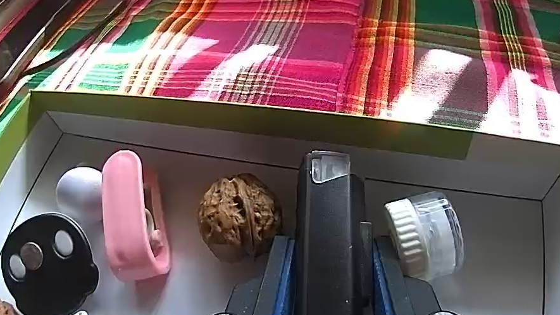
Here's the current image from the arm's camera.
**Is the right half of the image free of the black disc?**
Yes.

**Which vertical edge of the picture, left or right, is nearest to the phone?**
Left.

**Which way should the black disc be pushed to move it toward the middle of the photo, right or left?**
Right.

